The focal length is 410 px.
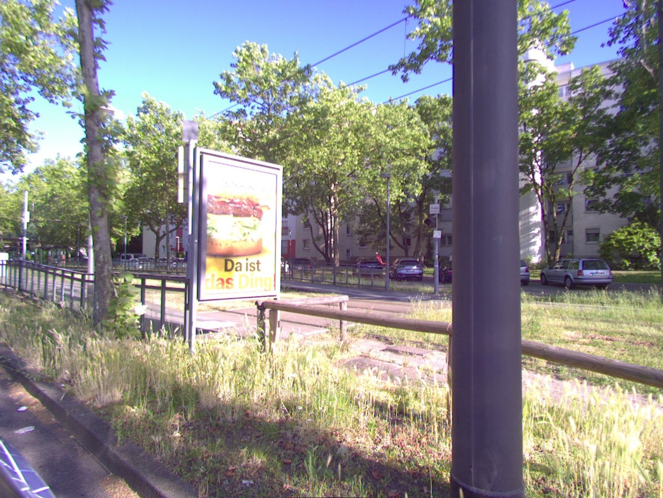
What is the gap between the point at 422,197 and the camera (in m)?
37.3

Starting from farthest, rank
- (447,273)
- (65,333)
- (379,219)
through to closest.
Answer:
(379,219)
(447,273)
(65,333)

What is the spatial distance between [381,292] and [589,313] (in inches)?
307

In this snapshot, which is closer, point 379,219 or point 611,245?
point 611,245

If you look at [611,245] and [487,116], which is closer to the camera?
[487,116]

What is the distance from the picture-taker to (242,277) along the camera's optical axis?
580 cm

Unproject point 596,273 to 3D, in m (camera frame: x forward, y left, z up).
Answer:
(18.80, -12.09, -1.10)

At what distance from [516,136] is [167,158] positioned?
3037 centimetres

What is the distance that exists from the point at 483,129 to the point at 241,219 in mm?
4323

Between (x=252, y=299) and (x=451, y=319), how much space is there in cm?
453

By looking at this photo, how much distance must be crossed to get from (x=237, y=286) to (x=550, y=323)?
5.75 metres

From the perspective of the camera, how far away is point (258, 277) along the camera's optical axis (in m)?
5.97

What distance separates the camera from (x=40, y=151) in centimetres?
2442

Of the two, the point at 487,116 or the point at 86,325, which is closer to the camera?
the point at 487,116

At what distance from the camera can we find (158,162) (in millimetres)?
28005

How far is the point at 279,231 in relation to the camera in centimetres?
624

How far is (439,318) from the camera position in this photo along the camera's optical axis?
28.8ft

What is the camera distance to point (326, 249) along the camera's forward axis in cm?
4430

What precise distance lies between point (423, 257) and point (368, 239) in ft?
43.5

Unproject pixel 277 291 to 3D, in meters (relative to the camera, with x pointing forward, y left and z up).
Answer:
(6.18, 0.82, -0.62)

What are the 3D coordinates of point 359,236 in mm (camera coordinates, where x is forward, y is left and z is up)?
(46956, -3196, 1337)

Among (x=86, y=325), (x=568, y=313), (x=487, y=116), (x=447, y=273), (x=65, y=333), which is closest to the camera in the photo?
(x=487, y=116)

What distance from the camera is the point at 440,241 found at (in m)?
46.6
